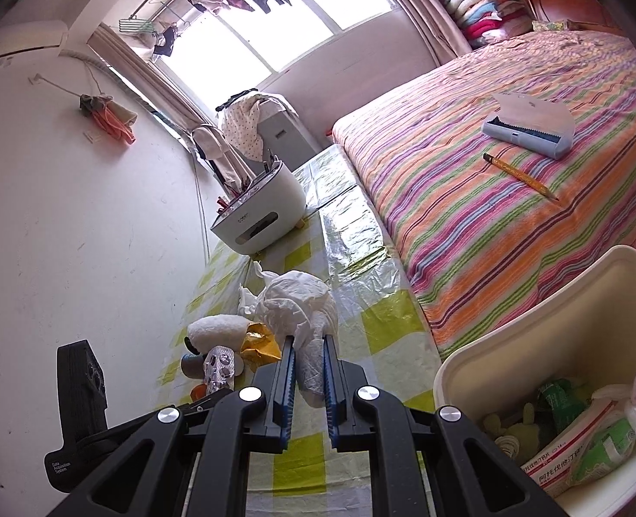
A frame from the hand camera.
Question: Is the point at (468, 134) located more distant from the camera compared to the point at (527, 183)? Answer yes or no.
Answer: yes

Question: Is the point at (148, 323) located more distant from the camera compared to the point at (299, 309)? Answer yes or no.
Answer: yes

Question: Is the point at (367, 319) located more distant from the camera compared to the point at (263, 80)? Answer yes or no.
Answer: no

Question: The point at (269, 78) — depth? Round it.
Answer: ~213 cm

